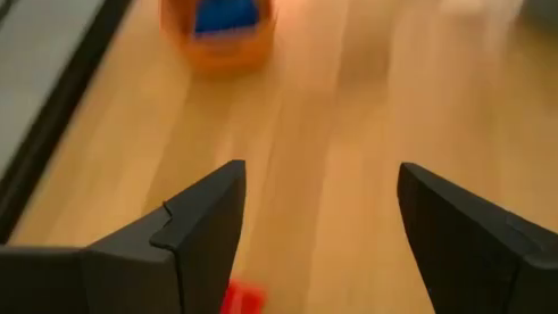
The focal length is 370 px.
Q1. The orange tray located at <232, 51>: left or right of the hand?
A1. Left

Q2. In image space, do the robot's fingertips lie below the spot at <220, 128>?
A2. Yes

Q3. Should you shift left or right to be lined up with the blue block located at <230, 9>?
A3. Left

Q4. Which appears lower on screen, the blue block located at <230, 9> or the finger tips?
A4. The finger tips

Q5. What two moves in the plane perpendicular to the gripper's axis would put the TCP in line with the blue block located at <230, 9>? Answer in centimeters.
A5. 7.2 centimeters left, then 2.7 centimeters up

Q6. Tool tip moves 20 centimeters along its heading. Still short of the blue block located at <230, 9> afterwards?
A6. Yes

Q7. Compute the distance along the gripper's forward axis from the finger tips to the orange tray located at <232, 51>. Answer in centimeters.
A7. 23.0 centimeters

